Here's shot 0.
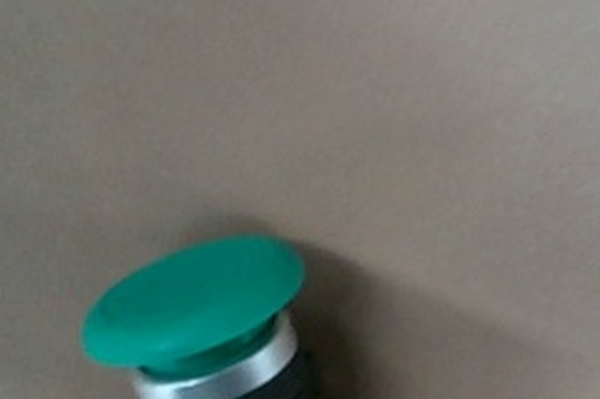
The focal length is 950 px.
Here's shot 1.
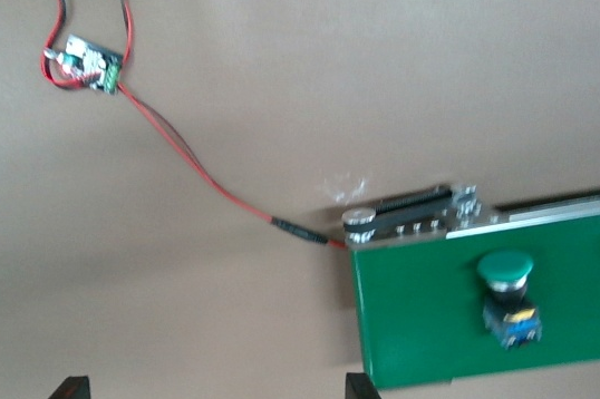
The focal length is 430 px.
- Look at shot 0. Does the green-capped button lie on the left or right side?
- left
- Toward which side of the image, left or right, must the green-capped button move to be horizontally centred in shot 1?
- left
